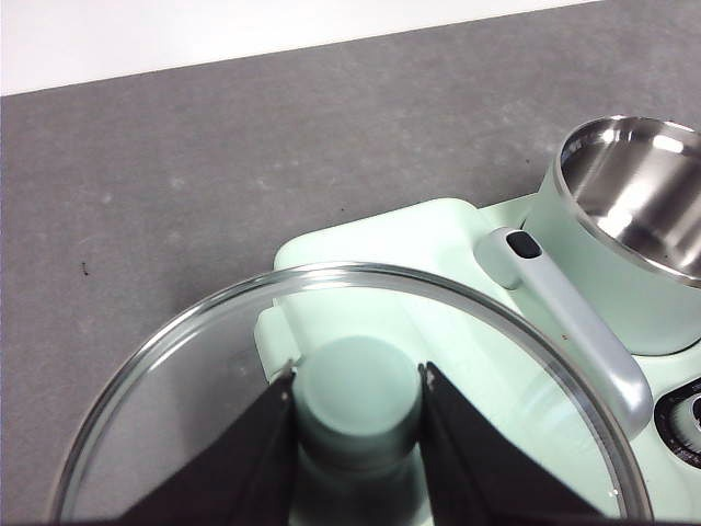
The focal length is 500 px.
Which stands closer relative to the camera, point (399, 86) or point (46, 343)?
point (46, 343)

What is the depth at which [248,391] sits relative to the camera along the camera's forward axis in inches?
6.48

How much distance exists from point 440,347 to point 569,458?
5.4 cm

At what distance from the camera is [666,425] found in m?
0.317

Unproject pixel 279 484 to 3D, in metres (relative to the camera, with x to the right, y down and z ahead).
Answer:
(-0.015, 0.041, 0.092)

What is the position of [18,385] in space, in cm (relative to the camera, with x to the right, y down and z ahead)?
(-24.2, 8.7, 35.5)

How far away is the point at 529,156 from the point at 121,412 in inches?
20.36

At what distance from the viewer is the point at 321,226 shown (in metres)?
0.472

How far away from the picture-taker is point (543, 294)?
296mm

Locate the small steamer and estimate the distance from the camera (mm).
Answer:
[613, 297], 318 mm

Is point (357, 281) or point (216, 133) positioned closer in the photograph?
point (357, 281)

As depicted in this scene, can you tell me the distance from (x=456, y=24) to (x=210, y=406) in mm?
718

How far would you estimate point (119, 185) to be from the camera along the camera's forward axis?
0.482m

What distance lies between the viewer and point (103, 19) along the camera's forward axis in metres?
0.537

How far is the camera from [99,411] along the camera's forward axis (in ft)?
0.470

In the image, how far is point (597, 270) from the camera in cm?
31.5

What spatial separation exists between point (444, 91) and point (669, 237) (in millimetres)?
323

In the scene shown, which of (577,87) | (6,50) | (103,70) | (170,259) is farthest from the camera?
(577,87)
